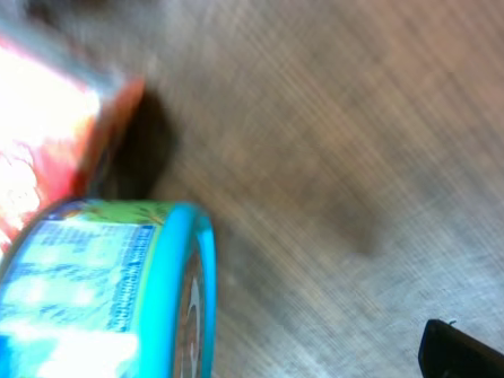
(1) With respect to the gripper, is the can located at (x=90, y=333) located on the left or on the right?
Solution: Left
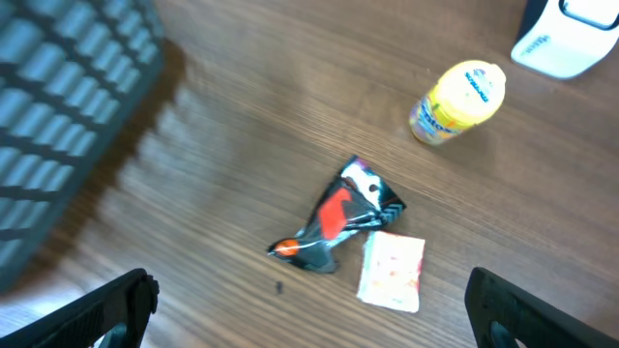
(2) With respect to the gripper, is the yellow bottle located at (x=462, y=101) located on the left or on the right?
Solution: Right
